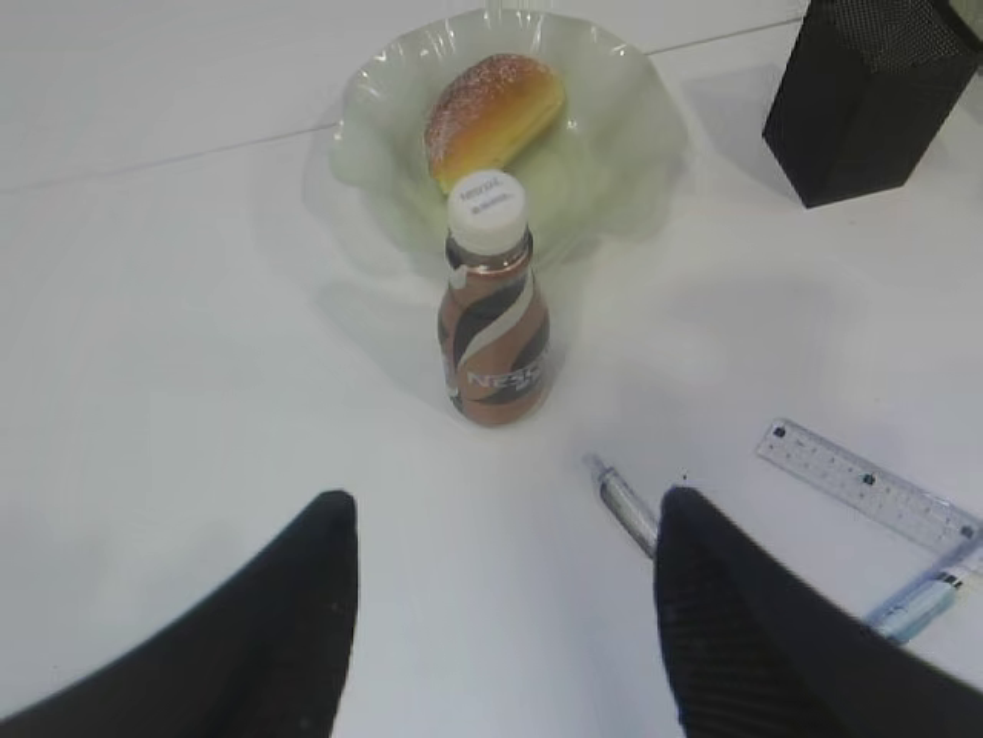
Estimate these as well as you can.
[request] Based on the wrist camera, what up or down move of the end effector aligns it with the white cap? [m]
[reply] up by 0.018 meters
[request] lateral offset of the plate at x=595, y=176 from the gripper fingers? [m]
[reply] right by 0.065 meters
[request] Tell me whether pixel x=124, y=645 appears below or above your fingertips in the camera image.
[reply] below
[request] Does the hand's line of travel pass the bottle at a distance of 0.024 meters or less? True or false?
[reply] false
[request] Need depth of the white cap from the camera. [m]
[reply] roughly 0.298 meters
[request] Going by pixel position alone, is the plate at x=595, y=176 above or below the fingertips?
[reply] above
